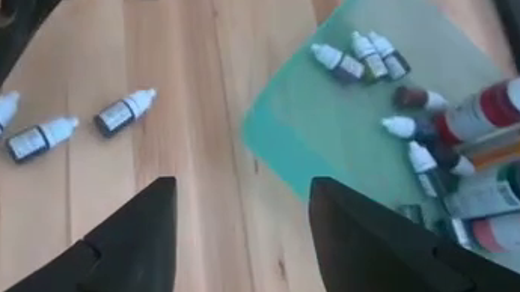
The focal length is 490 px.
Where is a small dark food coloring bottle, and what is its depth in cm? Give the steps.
Pixel: (127, 110)
Edges: (98, 129), (156, 91)
Size in the image = √((156 - 98)² + (129 - 91)²) = 69 px
True size ≈ 5.0 cm
Depth = focal length × true size / size in the image = 490 × 5.0 / 69 = 35.5 cm
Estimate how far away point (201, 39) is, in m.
0.398
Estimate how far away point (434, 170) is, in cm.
41.2
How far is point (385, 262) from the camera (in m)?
0.072
